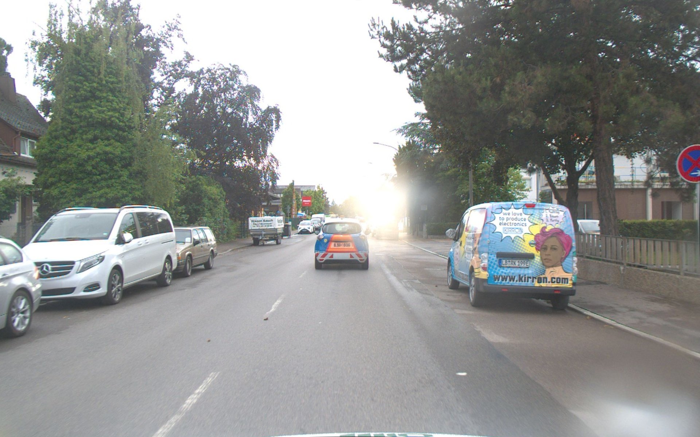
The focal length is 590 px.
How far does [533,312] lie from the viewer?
32.4 feet

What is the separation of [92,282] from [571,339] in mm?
8321

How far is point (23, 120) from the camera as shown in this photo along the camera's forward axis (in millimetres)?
35068

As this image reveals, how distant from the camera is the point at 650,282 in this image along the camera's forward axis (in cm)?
1196

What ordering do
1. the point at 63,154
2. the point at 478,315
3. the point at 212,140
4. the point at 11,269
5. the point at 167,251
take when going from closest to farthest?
1. the point at 11,269
2. the point at 478,315
3. the point at 167,251
4. the point at 63,154
5. the point at 212,140

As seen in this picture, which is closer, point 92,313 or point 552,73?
point 92,313

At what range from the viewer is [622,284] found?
12980 millimetres

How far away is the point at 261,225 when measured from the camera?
38299 millimetres

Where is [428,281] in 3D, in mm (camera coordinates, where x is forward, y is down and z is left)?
(14363, 1550, -1774)

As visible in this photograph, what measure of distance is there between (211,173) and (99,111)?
72.8 feet

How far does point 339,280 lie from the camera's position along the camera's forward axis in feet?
48.4

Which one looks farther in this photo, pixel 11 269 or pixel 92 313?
pixel 92 313

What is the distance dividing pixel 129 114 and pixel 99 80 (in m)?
1.61

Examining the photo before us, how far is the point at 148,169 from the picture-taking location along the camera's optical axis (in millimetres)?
21660

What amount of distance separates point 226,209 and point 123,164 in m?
18.9

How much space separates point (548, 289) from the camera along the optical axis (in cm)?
998

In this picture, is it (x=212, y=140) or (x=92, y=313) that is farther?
(x=212, y=140)

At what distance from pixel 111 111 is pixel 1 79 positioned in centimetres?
2684

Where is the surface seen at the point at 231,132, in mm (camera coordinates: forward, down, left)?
(44498, -5922, 9368)

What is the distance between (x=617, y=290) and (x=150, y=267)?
10.1 m

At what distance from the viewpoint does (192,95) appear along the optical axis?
44659mm

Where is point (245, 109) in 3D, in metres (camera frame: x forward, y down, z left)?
(44.32, -7.60, 8.32)

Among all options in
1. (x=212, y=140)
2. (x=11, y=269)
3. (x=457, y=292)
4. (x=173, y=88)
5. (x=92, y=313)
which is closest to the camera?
(x=11, y=269)
